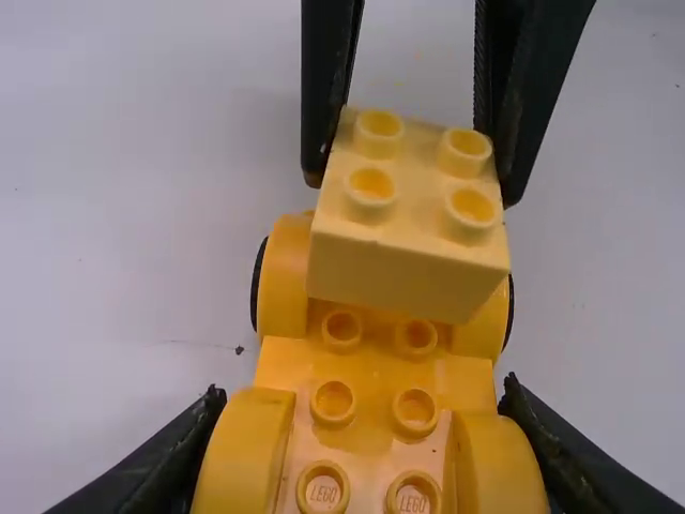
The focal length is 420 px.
1. how far is the pale-yellow studded plastic block at 407,269 away from the gripper tips
(Unit: meters) A rough figure will do.
0.04
